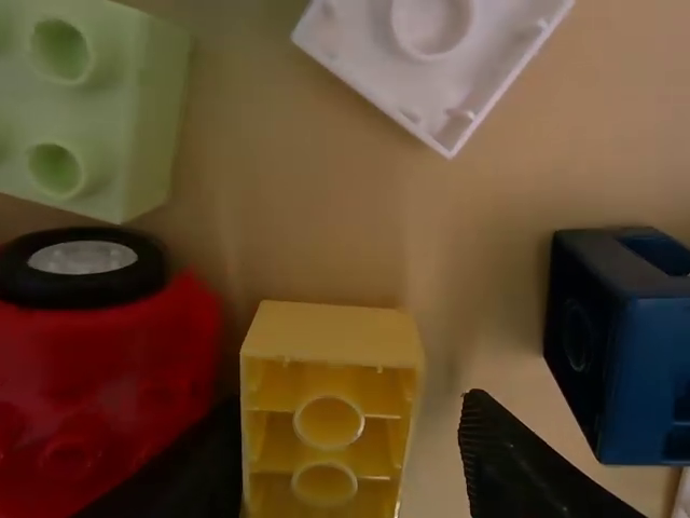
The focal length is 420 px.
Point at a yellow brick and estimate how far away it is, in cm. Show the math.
Position in the image: (328, 420)
Edges: (243, 409), (417, 409)
Apparent size = 417 - 243 = 174 px
Physical size ≈ 3.1 cm
Depth = focal length · physical size / apparent size = 420 · 3.1 / 174 = 7.5 cm
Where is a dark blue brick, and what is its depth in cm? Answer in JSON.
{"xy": [621, 346], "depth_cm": 6.3}
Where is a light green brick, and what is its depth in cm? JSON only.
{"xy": [97, 108], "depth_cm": 6.0}
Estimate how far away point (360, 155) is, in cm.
8.2
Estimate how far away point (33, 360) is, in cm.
6.3
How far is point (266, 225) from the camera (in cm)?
8.7
